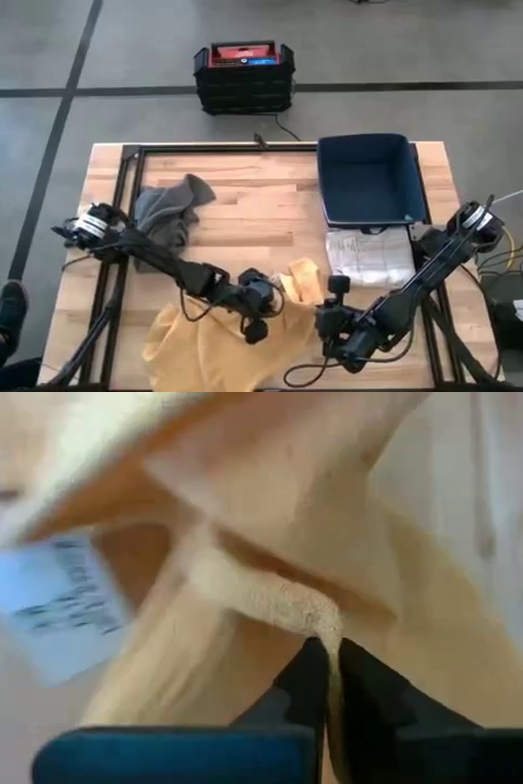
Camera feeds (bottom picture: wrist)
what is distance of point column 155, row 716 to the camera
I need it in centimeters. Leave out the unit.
14.3
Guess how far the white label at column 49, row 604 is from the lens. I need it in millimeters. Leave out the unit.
160
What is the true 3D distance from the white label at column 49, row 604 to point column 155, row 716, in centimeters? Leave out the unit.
6.8
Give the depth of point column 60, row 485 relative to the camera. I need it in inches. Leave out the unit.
5.8
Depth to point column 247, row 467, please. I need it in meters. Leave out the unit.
0.145
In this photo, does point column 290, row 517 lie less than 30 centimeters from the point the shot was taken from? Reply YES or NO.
YES.
